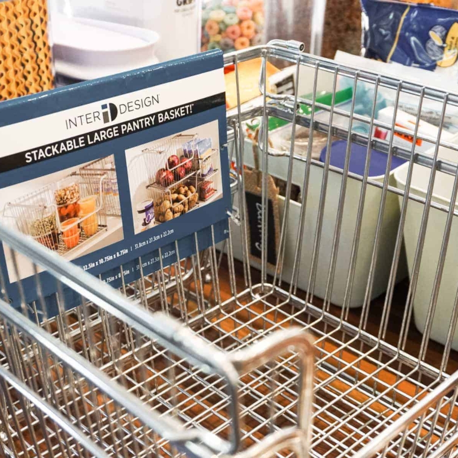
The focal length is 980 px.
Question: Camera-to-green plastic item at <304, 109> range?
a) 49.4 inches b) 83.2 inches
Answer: a

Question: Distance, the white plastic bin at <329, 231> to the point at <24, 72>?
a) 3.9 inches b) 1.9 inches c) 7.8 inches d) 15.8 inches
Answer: d

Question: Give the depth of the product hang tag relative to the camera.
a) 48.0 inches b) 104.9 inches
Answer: a

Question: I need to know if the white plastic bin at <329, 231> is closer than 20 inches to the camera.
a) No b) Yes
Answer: a

